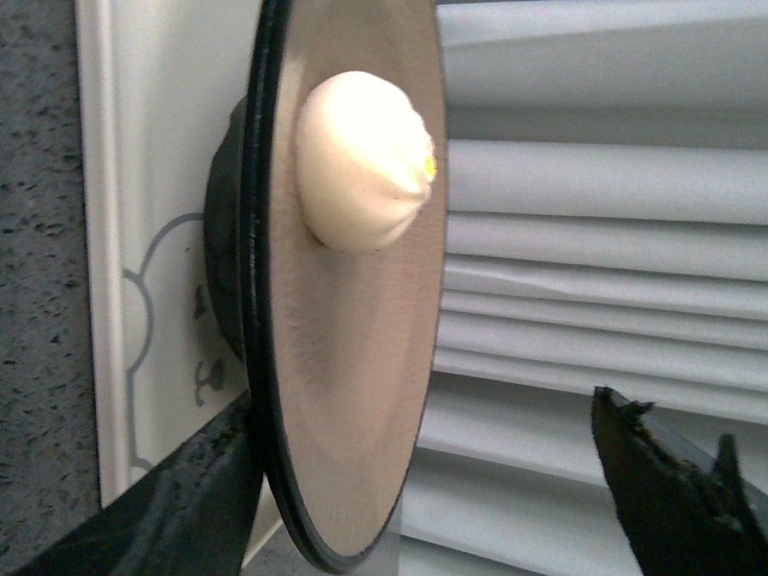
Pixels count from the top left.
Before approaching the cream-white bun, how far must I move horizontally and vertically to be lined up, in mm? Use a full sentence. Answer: The horizontal and vertical correction to target the cream-white bun is 13 mm to the left and 32 mm up.
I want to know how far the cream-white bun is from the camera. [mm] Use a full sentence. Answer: Along the camera's viewing axis, the cream-white bun is 136 mm out.
